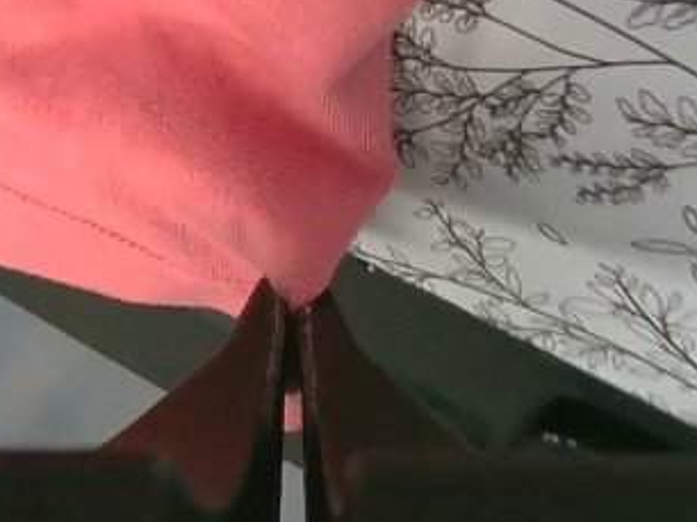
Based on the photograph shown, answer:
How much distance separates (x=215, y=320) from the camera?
0.239 m

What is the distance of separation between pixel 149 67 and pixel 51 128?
0.027 metres

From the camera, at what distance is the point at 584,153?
13.5cm

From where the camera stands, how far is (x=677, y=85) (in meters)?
0.118

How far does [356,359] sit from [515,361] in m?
0.086

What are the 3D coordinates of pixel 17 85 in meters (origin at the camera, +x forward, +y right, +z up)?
(0.153, -0.058, 0.031)

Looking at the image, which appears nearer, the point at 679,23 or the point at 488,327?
the point at 679,23

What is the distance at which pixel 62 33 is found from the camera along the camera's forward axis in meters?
0.144

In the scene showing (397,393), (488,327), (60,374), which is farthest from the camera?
(60,374)

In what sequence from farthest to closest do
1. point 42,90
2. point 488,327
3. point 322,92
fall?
point 488,327, point 42,90, point 322,92

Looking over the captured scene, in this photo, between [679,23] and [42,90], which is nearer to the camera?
[679,23]

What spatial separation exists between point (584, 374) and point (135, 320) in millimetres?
138

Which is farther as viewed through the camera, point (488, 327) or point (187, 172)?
point (488, 327)

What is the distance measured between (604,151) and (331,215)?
42 mm

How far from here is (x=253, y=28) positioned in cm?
12.5

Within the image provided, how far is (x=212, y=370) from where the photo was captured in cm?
10.2

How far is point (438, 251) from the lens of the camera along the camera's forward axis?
0.558 feet

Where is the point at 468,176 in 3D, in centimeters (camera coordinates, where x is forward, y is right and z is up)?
(15.1, 2.0, 1.4)

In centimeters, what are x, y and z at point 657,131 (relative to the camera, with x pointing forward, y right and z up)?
(12.5, 4.3, 1.8)

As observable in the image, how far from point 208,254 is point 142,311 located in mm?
112

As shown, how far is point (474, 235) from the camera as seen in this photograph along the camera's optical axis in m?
0.162

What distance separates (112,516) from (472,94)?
0.112m

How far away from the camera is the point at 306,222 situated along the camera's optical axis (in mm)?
139
